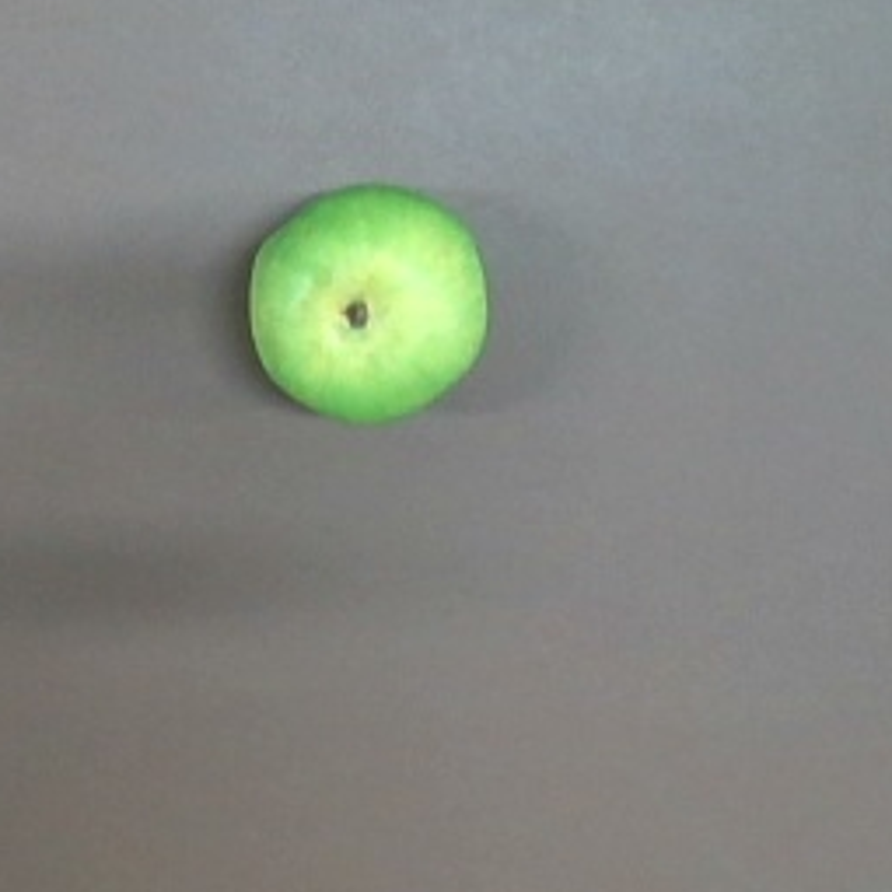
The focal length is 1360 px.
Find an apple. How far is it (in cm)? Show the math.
Location: (369, 299)
Opposite edges: (250, 302), (484, 302)
Apparent span = 484 − 250 = 234 px
Real span ≈ 7.4 cm
Depth = focal length × real span / apparent span = 1360 × 7.4 / 234 = 43.0 cm
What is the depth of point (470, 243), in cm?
43.6
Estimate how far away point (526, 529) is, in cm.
51.0
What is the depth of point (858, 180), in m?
0.465
